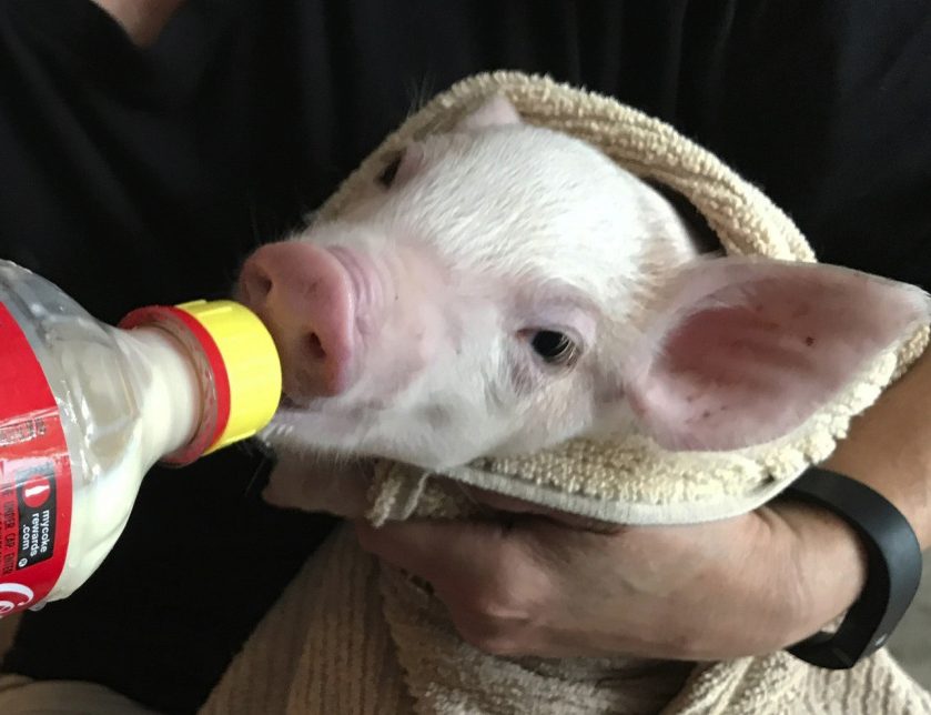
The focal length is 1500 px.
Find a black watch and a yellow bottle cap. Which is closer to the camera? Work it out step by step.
Black watch: at (881, 567), depth ≈ 52.2 cm
Yellow bottle cap: at (241, 366), depth ≈ 36.4 cm
Compare the depths: 36.4 < 52.2
Closer: yellow bottle cap
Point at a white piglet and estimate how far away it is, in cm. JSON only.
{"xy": [545, 310], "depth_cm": 45.9}
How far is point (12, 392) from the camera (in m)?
0.329
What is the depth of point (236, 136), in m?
0.513
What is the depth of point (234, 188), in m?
0.521
